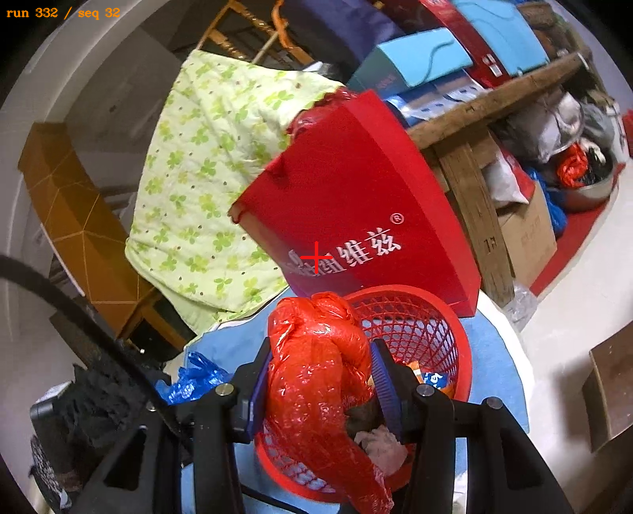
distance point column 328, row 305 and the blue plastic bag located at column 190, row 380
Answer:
About 14.8 centimetres, straight-line.
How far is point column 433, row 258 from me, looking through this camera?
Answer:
It's 26.9 centimetres away.
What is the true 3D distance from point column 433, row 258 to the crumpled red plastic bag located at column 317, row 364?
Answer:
approx 23.0 centimetres
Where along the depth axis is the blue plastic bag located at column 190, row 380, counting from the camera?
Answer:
17.9 centimetres.
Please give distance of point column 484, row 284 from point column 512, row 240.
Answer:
Approximately 19.5 centimetres.
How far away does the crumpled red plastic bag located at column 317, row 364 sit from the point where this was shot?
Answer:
About 9.3 centimetres.
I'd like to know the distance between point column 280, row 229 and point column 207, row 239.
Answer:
My estimate is 102.2 centimetres.
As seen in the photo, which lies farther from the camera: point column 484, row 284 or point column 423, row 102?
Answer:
I'd go with point column 484, row 284.
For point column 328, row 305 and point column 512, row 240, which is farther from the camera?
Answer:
Point column 512, row 240 is deeper.
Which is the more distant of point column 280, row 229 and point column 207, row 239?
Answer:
Probably point column 207, row 239.
